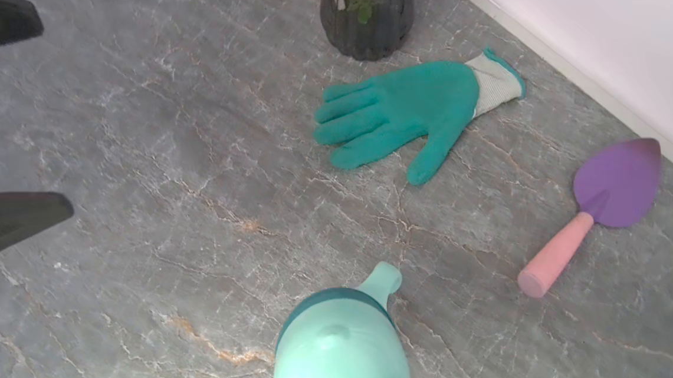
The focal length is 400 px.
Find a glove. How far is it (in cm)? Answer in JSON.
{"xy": [424, 99], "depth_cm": 41.4}
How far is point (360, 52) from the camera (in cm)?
43.4
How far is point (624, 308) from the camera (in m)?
0.367
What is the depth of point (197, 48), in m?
0.444
